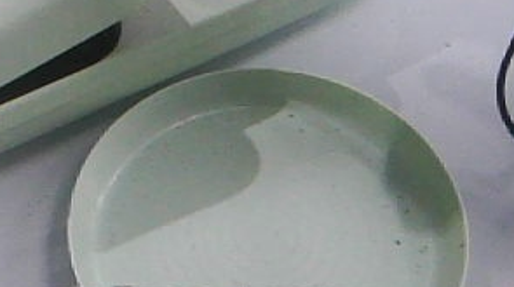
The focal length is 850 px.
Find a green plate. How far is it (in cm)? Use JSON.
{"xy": [241, 181], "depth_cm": 42.9}
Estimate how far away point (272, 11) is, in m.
0.446
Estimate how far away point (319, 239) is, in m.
0.411
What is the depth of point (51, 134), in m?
0.448
